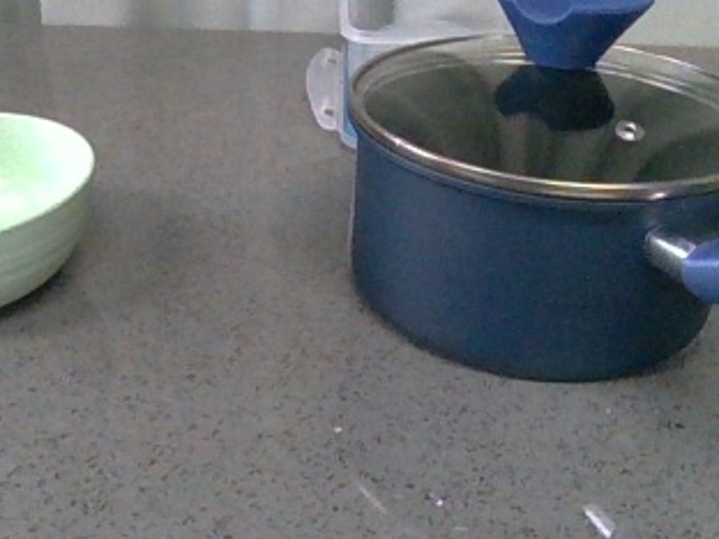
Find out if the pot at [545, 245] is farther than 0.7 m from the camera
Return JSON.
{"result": false}
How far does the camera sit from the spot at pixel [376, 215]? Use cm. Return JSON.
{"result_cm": 38.2}
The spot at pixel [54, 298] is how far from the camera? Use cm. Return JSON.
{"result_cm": 40.2}
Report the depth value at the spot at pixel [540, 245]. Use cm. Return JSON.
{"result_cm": 33.5}
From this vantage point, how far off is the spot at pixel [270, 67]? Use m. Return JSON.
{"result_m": 0.683}
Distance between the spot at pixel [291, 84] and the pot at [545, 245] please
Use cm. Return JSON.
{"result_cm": 36.2}
